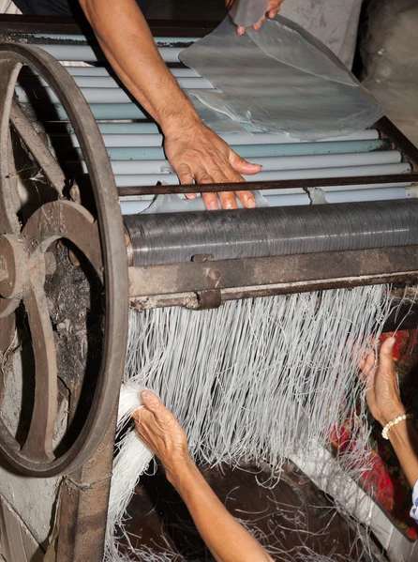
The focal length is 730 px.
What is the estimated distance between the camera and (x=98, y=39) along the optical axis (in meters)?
1.81

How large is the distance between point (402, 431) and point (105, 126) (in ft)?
4.05

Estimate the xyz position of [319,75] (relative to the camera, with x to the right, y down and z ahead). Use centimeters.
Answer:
(33, -62, 221)

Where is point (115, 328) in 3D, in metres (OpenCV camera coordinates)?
(-0.14, 0.07, 1.07)

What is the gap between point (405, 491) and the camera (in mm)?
2703

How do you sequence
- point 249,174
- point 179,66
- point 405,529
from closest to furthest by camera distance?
point 249,174 < point 179,66 < point 405,529

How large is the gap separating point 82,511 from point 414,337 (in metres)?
1.34

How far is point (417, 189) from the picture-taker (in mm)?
1813

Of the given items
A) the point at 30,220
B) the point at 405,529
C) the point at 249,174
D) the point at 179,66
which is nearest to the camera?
the point at 30,220

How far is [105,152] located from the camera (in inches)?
43.6

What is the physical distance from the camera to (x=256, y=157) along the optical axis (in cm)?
183

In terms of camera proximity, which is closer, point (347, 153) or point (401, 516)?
point (347, 153)

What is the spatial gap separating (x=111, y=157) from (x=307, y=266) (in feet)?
1.86

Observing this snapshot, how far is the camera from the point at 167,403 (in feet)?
6.04

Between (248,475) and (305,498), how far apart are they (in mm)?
242

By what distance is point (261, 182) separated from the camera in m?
1.45

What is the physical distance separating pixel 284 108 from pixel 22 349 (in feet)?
3.10

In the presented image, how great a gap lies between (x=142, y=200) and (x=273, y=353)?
542mm

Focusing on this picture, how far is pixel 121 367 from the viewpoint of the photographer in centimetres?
111

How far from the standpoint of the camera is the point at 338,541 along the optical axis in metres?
2.73

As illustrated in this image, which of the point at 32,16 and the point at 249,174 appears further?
the point at 32,16

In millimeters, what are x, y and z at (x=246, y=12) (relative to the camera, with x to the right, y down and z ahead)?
(111, -801, 2191)
